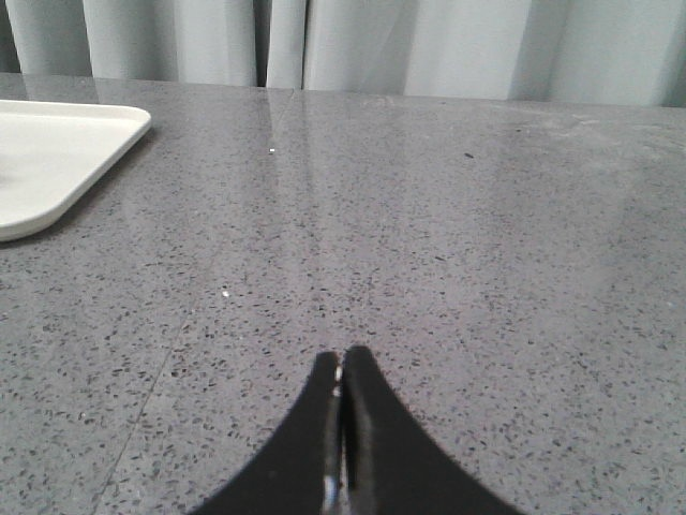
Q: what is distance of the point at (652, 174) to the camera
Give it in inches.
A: 16
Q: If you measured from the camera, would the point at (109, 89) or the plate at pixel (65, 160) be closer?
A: plate at pixel (65, 160)
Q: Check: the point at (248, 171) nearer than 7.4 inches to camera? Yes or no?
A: no
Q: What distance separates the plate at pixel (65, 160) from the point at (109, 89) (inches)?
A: 9
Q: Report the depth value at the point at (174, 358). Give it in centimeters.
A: 21
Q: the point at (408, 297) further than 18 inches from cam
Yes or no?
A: no
